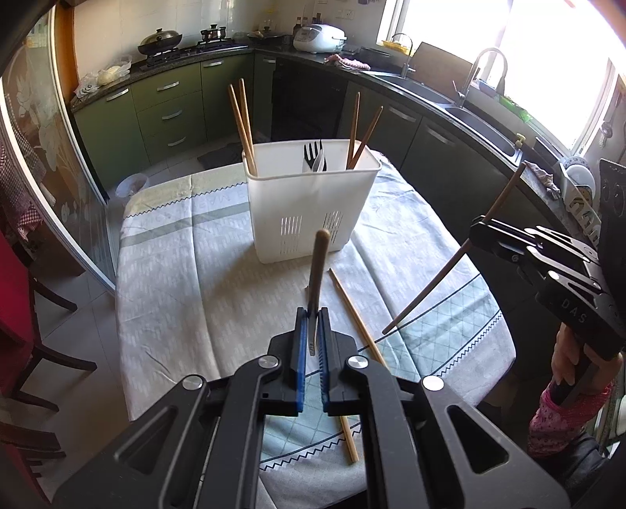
the spot at (458, 83) range from camera: 33 inches
depth of the spot at (135, 182): 47 inches
the spot at (379, 306) / the spot at (458, 83) distance: 51 inches
Euclidean the spot at (135, 182)–the spot at (124, 316): 54 inches
the spot at (379, 306) depth from viewpoint: 13 inches
